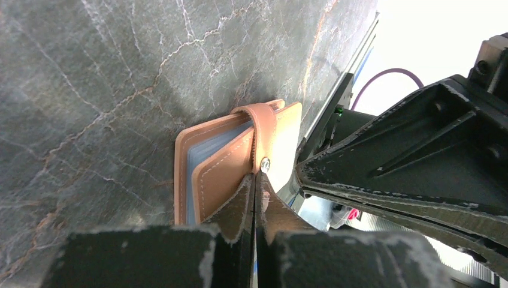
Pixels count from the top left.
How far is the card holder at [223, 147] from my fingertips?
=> approximately 3.7 cm
